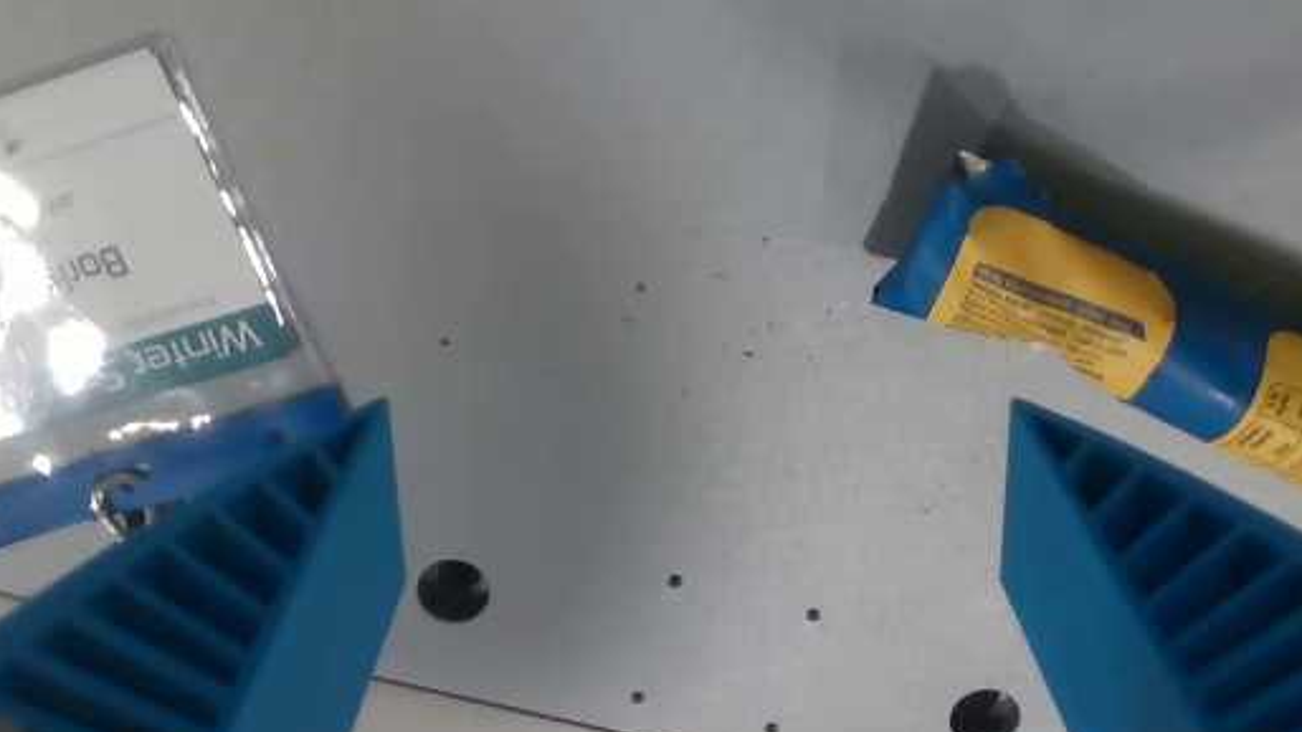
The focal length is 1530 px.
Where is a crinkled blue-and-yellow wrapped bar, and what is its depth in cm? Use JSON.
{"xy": [1196, 366], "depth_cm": 32.2}
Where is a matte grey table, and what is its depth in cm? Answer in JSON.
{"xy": [654, 176], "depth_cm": 33.7}
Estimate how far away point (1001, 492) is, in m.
0.37
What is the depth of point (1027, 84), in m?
0.33
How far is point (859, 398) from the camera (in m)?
0.36
